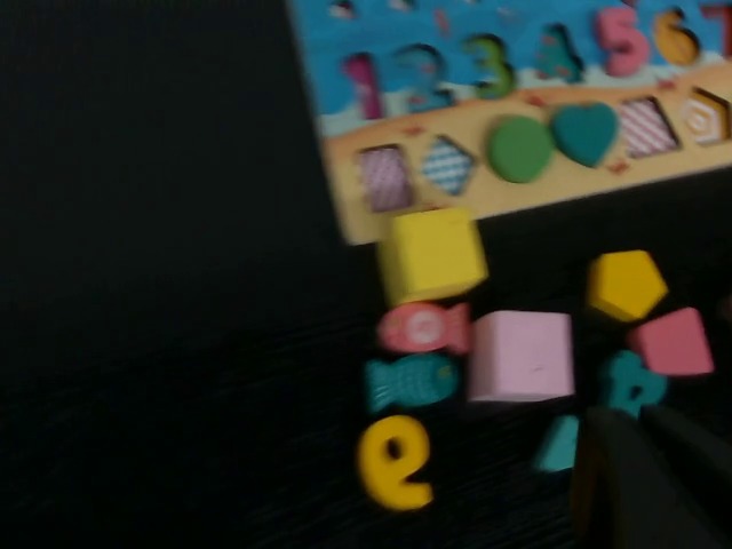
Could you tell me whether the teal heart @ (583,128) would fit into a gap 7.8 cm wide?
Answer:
yes
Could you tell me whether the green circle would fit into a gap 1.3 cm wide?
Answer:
no
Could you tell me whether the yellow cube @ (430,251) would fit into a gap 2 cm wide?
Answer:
no
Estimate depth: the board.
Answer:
37.8 cm
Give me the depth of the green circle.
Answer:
35.5 cm
